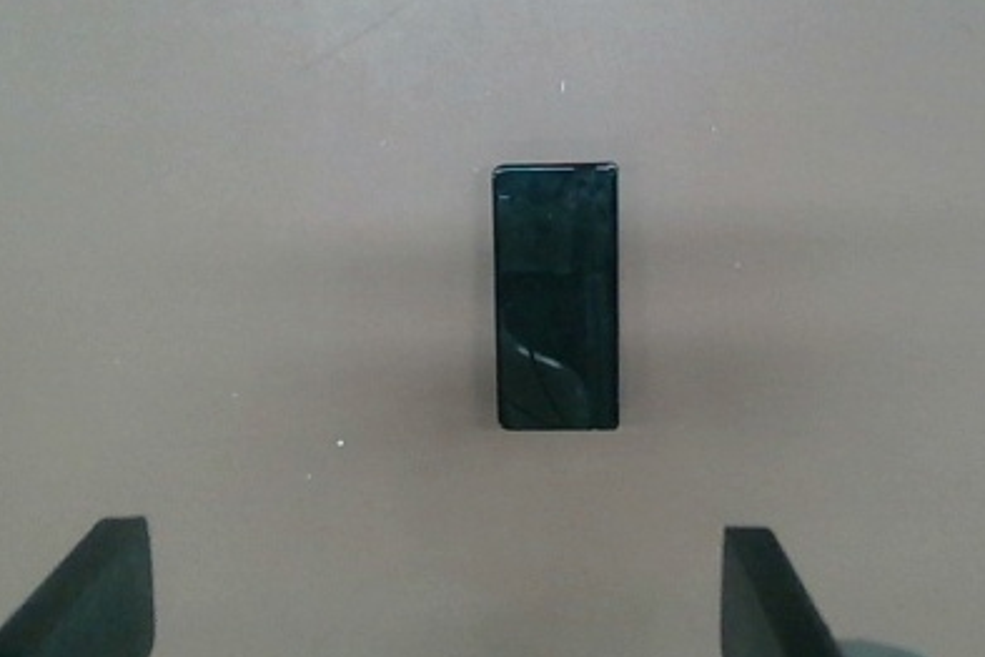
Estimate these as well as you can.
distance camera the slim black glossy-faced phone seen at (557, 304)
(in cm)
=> 56.4 cm
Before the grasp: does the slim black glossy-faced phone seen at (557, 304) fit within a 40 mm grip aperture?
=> no
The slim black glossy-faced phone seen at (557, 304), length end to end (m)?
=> 0.156 m
